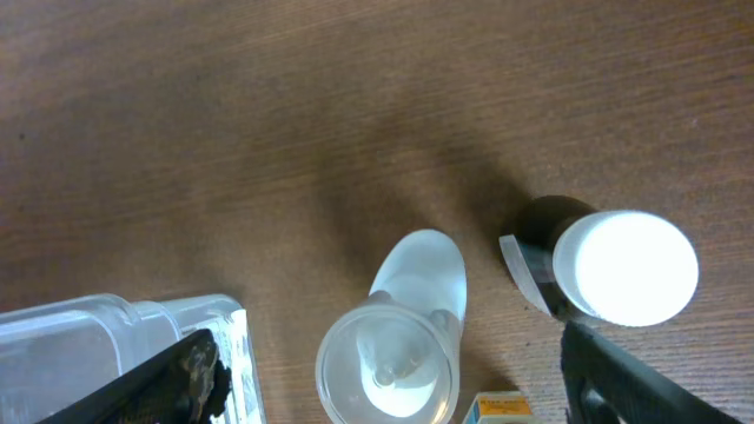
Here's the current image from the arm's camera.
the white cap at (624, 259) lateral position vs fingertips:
Right by 6.4cm.
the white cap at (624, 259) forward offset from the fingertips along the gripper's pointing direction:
1.2cm.
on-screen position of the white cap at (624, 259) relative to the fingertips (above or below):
Above.
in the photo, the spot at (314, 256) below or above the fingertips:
Above.
